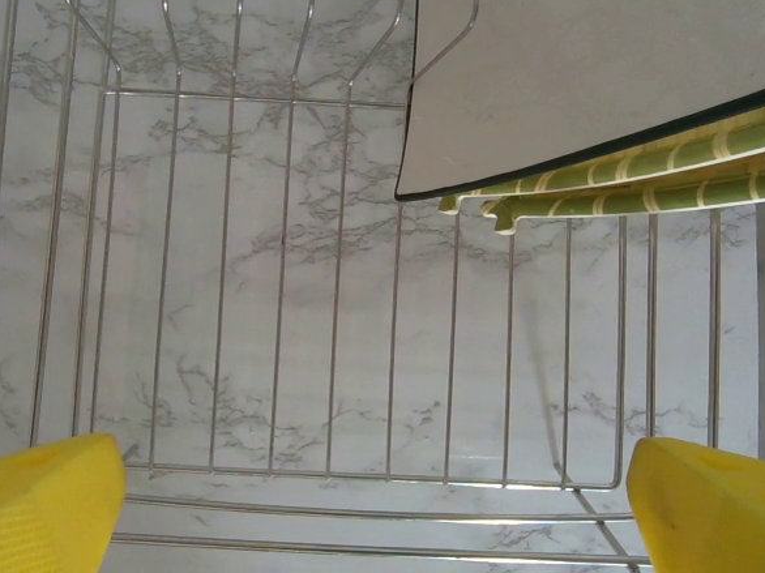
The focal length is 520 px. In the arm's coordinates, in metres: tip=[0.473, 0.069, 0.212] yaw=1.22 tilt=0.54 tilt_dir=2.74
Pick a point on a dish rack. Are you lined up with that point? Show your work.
Dish rack: pixel (470, 312)
Going straight down, the gripper lands at: (367, 368)
Offset right in the picture ≈ 0.059 m
Offset up in the picture ≈ 0.032 m
Picture right, in the arm's axes = (cos(yaw), sin(yaw)) = (cos(1.22), sin(1.22)) = (0.344, 0.939)
Picture up, in the arm's axes = (-sin(yaw), cos(yaw)) = (-0.939, 0.344)
Move = offset right × picture right + offset up × picture up = 0.059 × (0.344, 0.939) + 0.032 × (-0.939, 0.344) = (-0.010, 0.066) m
Goal = tip + move = (0.473, 0.069) + (-0.010, 0.066) = (0.463, 0.135) m
Distance to move = √((-0.010)² + 0.066²) = 0.067 m
Lined up (within 0.02 m)? 0.067 ≥ 0.02, so no
